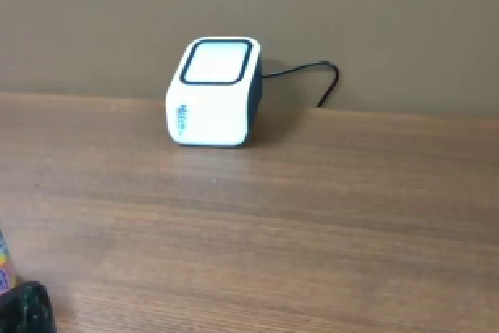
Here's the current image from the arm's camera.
To grasp the white scanner, what opening width is needed?
(1) 2.5 inches (2) 3.9 inches

2

